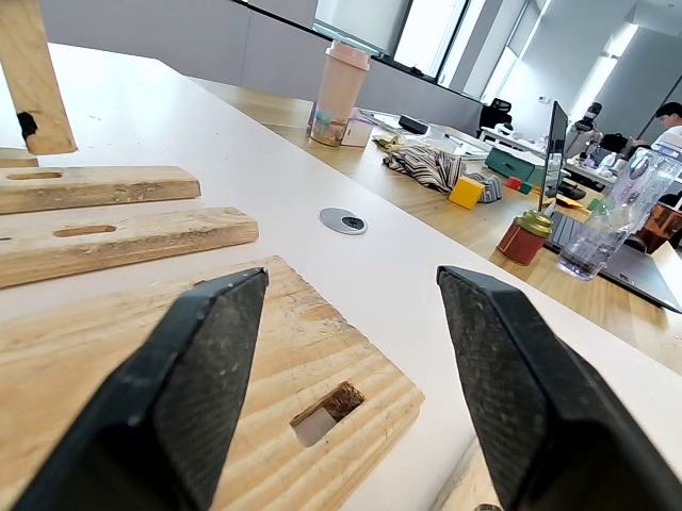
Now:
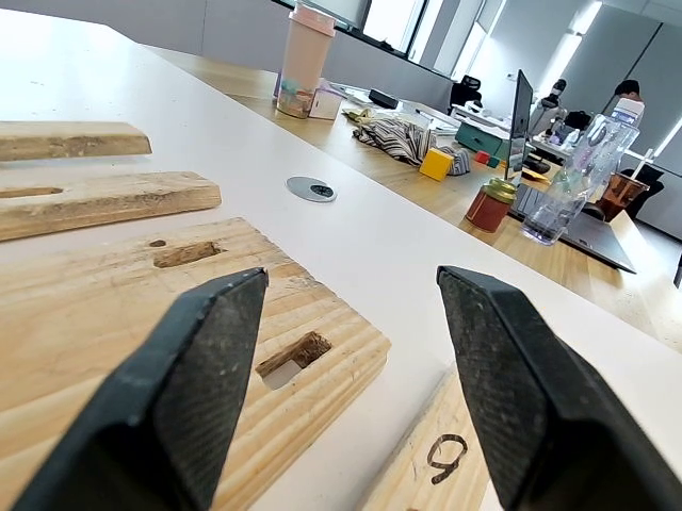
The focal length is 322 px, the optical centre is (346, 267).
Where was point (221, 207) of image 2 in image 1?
[258, 241]
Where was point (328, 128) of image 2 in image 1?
[359, 155]
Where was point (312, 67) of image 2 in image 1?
[346, 99]
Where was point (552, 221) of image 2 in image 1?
[591, 256]
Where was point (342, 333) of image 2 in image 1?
[375, 384]
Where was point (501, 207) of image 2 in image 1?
[535, 239]
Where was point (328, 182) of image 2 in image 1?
[359, 213]
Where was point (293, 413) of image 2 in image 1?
[327, 474]
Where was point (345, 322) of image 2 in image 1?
[378, 371]
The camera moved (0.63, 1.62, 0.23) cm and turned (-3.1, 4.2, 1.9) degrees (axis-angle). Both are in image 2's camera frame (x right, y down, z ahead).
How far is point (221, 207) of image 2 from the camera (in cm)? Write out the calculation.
Same point in image 1: (258, 241)
Lens distortion: small
With the camera's turn undone = (258, 241) rotated by (3.1, -4.2, -1.9) degrees = (230, 226)
Parallax in y = 226 - 207 = 19 px
Pixels from centre = 226 - 267 = -41 px
Depth = (focal length * move down - pixels from centre * move ahead) / parallax = (322 * 1.62 - (-41) * 0.23) / 19 = (521.64 - (-9.43)) / 19 = 531.07 / 19 = 28.0 cm
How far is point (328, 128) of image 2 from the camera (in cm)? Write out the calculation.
Same point in image 1: (359, 155)
Lens distortion: small
With the camera's turn undone = (359, 155) rotated by (3.1, -4.2, -1.9) degrees = (331, 135)
Parallax in y = 135 - 128 = 7 px, too small to triangulate
Estimated depth ~ 69.0 cm
